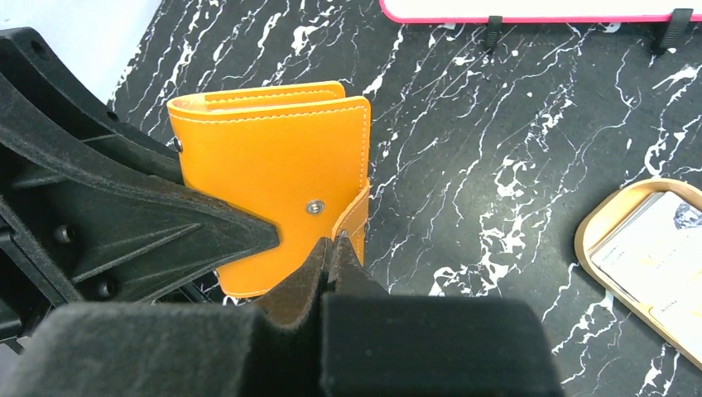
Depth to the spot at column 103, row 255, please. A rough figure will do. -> 14cm from the camera.
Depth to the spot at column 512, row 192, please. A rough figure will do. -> 37cm from the camera.
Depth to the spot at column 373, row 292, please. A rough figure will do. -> 8cm from the camera.
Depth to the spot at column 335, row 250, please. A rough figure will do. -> 12cm from the camera.
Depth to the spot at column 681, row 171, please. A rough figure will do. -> 32cm from the camera.
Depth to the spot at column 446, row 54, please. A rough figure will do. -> 40cm from the camera.
